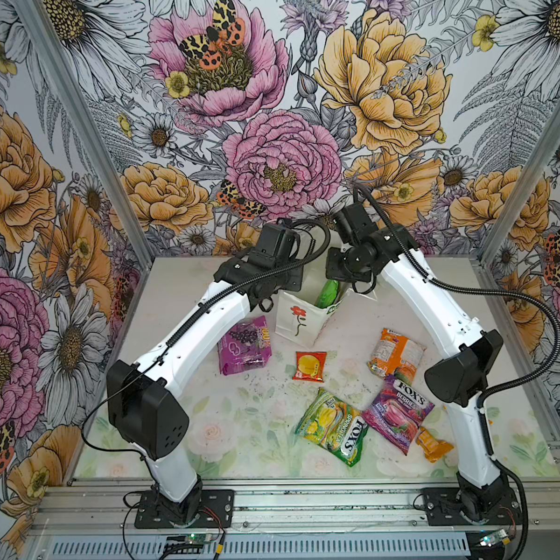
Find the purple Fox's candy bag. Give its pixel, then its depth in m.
(396, 413), 0.859 m
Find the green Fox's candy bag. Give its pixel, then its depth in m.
(328, 421), 0.846 m
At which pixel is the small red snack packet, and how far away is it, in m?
(310, 366), 0.946 m
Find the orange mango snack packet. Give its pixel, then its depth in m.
(395, 354), 0.953 m
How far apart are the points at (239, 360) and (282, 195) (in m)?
0.508
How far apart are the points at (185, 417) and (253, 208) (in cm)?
75.2
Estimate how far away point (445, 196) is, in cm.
109.5
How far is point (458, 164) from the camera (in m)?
1.015
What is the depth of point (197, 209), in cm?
110.4
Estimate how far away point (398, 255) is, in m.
0.582
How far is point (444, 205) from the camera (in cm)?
112.1
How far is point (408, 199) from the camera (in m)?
1.097
